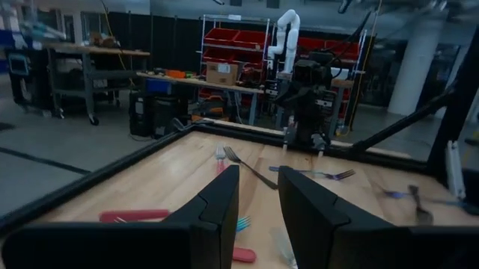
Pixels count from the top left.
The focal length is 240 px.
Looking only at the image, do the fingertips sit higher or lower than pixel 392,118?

lower

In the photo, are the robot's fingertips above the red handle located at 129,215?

yes

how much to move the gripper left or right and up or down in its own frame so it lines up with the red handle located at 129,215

17.4 cm left / 17.2 cm down

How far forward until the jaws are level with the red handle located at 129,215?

about 19.3 cm

